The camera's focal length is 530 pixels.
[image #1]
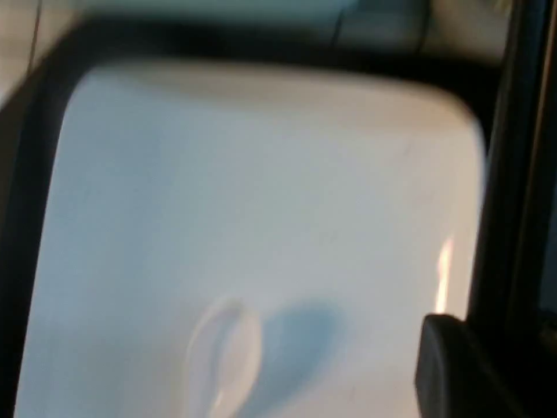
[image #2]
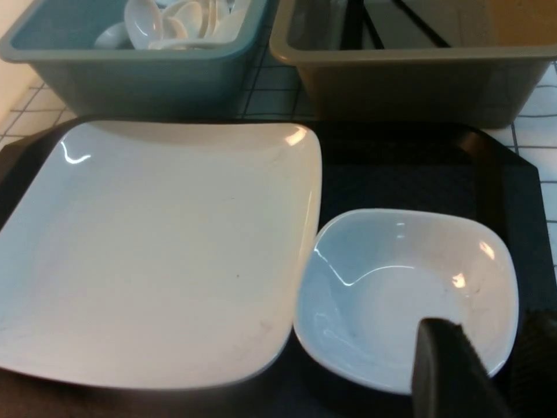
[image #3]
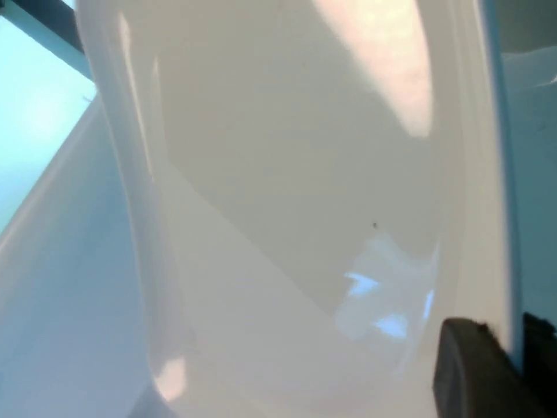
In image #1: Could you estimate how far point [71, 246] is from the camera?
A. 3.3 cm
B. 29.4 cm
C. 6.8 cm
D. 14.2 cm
B
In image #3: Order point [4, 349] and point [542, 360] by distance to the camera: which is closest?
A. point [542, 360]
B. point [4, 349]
A
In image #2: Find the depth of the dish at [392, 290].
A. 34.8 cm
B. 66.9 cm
A
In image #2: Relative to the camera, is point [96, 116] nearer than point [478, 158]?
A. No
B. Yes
A
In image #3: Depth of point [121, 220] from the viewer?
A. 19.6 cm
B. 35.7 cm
B
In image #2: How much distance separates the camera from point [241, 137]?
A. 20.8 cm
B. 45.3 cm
B
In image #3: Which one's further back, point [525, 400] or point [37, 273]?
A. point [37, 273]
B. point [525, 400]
A
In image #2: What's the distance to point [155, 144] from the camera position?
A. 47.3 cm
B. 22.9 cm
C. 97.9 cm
A
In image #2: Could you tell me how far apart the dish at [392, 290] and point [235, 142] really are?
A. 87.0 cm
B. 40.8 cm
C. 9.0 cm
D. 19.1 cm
D
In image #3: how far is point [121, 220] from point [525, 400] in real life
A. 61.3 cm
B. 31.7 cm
B
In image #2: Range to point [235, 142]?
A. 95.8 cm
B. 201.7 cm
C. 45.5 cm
C
